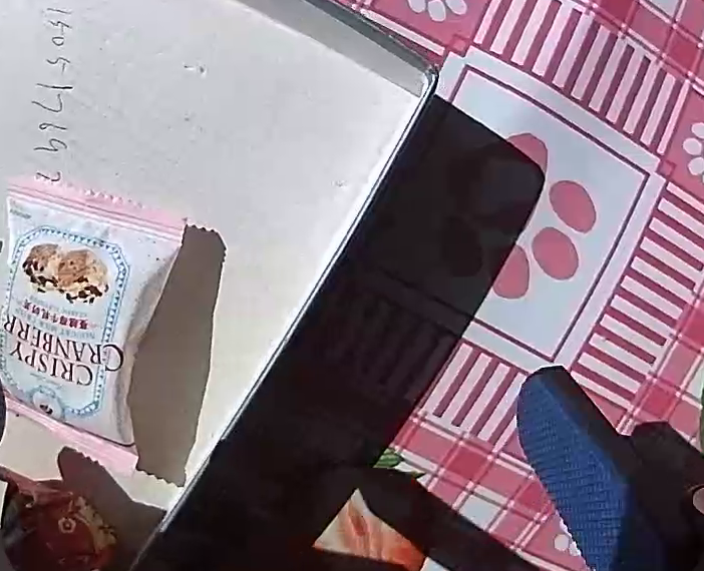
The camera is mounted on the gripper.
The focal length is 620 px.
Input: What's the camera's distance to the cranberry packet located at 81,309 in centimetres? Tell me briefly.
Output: About 15.3 cm.
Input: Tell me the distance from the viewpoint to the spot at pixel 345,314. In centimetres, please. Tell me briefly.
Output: Close to 17.1 cm.
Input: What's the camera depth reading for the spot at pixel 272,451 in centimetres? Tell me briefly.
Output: Approximately 18.0 cm.
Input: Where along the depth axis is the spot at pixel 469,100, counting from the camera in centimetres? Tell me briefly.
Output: 16.0 cm from the camera.
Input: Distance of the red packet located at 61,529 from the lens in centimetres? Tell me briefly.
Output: Roughly 16.8 cm from the viewpoint.
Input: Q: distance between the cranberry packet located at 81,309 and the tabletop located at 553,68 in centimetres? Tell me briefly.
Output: About 14.3 cm.
